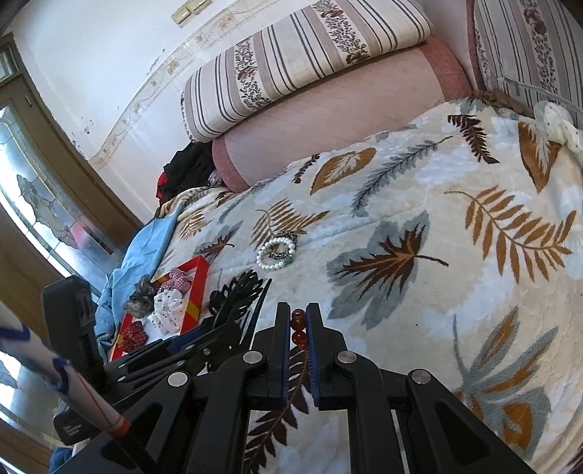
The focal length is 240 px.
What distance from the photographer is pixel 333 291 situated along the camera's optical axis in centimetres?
27.6

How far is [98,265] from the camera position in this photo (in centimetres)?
100.0

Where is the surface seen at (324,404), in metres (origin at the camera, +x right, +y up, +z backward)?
(0.010, -0.051, -0.060)

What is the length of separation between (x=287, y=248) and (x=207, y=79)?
60.7 centimetres

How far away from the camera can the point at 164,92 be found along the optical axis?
31.90 inches

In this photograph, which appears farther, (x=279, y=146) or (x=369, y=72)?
(x=279, y=146)

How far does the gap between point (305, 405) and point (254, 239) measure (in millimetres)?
319

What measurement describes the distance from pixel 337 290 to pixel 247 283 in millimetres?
114

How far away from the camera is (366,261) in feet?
0.926

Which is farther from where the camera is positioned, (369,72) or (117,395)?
(369,72)

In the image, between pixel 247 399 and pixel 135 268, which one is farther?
pixel 135 268

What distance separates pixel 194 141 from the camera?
66.1cm

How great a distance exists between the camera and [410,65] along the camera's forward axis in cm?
42.1

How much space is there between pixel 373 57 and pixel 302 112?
9.41 inches

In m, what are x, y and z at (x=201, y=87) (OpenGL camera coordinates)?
(-0.277, 0.463, -0.604)

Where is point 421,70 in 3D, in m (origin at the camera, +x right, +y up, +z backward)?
(0.310, 0.407, -0.418)

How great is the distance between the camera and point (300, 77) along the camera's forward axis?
474 millimetres

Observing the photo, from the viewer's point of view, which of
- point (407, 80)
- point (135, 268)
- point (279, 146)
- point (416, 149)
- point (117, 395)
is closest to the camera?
point (117, 395)

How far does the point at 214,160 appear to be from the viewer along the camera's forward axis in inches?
29.73

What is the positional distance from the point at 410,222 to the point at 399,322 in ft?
0.448

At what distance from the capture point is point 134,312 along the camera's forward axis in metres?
0.420

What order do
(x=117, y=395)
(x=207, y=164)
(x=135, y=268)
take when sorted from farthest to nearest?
(x=207, y=164)
(x=135, y=268)
(x=117, y=395)

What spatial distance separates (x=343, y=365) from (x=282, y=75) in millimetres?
598
